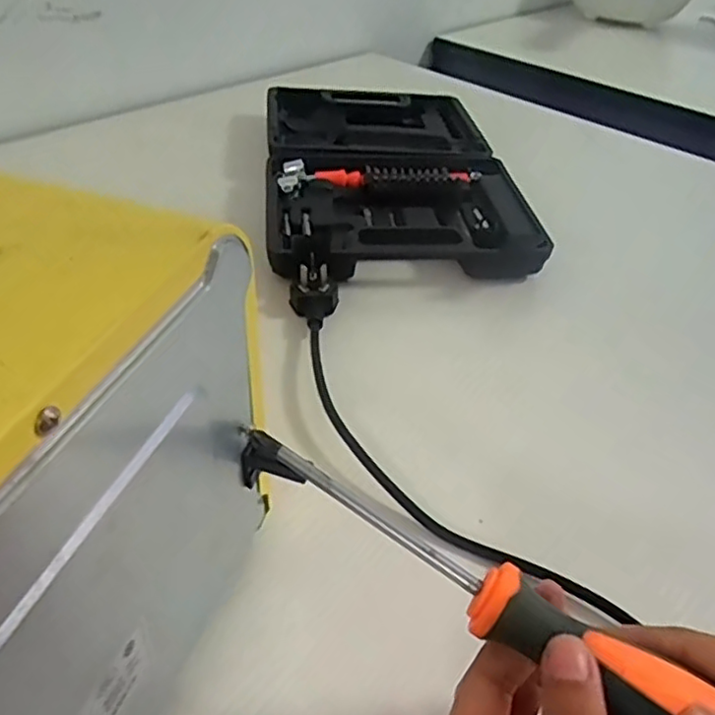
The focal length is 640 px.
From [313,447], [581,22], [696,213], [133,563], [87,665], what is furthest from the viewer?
[581,22]

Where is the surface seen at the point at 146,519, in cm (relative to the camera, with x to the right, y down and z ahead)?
(-8.9, 6.8, 26.8)

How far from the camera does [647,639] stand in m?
0.206

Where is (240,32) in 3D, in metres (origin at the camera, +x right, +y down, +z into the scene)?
(-0.194, -0.541, 1.056)

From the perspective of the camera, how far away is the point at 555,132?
82.1 centimetres

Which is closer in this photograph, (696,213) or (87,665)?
(87,665)

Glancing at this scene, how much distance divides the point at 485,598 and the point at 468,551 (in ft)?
0.336

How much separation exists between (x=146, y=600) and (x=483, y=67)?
95.6 cm

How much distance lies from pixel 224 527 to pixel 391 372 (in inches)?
6.48

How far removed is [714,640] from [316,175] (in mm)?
467

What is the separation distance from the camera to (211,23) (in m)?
1.054

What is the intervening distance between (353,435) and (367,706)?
131 millimetres

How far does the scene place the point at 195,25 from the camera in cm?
105.8

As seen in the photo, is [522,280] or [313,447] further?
[522,280]

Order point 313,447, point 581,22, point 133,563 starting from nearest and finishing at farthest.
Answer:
point 133,563, point 313,447, point 581,22

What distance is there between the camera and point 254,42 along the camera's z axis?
1.065 metres

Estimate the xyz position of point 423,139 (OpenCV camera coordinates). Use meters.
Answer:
(0.066, -0.218, 0.635)

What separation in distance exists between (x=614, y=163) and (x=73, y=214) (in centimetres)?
76.7

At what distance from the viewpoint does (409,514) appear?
313 millimetres

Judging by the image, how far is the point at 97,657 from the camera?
0.233m

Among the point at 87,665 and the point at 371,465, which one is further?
the point at 371,465

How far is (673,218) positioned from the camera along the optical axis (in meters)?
0.809

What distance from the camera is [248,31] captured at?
1050 millimetres
